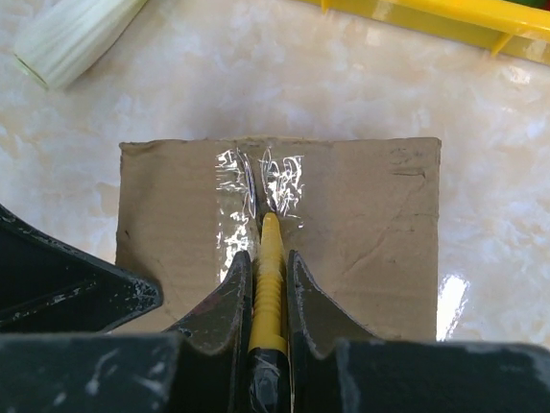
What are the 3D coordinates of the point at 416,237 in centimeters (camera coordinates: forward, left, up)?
(17.5, -6.7, -1.5)

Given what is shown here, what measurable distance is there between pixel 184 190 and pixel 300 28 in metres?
0.18

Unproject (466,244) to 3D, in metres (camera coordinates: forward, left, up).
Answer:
(0.267, -0.139, -0.027)

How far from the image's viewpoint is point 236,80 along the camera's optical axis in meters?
0.30

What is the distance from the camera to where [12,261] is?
0.500 ft

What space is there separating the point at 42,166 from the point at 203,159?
0.692 ft

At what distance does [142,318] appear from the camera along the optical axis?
19.7cm

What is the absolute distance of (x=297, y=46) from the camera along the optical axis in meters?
0.29

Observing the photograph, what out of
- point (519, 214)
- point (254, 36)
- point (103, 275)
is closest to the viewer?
point (103, 275)

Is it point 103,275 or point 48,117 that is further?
point 48,117

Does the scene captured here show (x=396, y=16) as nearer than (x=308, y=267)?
No

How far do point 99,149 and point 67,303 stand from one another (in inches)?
7.32

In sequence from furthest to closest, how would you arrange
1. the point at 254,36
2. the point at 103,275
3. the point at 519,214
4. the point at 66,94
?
the point at 66,94
the point at 254,36
the point at 519,214
the point at 103,275

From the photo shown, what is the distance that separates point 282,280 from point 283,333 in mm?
25

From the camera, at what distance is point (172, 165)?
0.20m

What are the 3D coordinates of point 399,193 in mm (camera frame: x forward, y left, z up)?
(177, -59, 6)

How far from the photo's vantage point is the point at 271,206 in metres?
0.19

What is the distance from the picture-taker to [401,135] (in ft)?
0.91

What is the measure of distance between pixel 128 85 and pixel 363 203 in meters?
0.24

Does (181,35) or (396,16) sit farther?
(181,35)

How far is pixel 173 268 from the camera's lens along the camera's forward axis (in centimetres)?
19.7

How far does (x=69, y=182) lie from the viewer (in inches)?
12.68

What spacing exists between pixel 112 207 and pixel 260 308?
0.810ft
